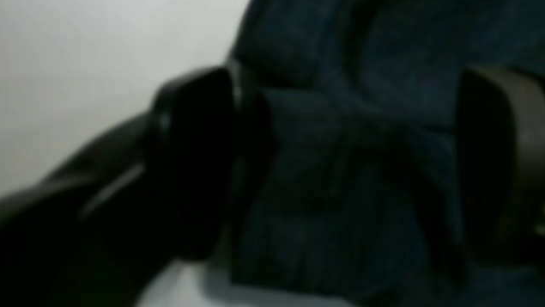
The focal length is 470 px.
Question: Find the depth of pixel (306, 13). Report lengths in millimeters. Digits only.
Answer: 132

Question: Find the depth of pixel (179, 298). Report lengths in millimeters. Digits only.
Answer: 136

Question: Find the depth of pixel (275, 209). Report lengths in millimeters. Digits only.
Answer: 118

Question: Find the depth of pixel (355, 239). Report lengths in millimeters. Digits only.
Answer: 120

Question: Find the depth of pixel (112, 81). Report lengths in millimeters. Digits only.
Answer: 128

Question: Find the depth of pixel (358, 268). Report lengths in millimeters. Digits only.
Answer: 120

